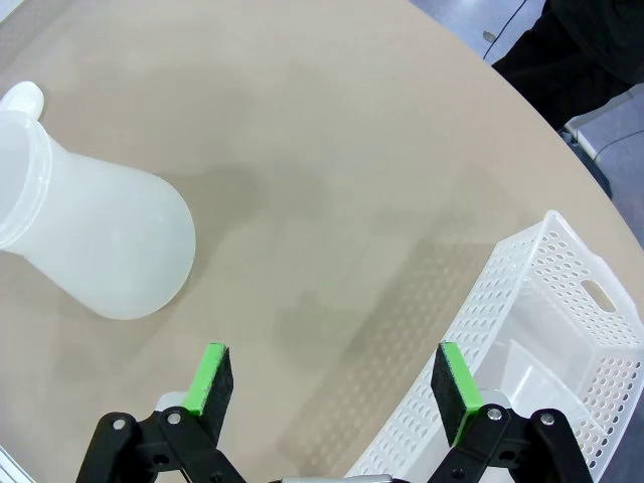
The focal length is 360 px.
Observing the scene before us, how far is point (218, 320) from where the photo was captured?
0.809ft

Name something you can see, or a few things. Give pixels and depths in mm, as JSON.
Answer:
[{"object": "flask", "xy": [100, 243], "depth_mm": 137}]

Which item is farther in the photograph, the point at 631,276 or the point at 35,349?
the point at 631,276

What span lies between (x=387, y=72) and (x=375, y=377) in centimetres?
25.4

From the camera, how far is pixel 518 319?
0.29 meters

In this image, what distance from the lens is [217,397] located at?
0.357 feet

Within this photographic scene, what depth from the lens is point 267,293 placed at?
255 millimetres

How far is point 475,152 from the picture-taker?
299 millimetres

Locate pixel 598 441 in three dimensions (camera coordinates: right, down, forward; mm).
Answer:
(259, 186, 236)

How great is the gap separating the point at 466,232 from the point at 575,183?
162 millimetres

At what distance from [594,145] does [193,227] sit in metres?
1.83

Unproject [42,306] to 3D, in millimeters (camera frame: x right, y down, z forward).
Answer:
(-220, 48, 222)

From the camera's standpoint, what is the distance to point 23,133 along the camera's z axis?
0.09m

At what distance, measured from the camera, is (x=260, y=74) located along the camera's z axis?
27.4 centimetres

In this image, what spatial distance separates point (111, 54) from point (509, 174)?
0.38m

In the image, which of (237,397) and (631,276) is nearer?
(237,397)

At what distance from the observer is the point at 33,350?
0.21 metres
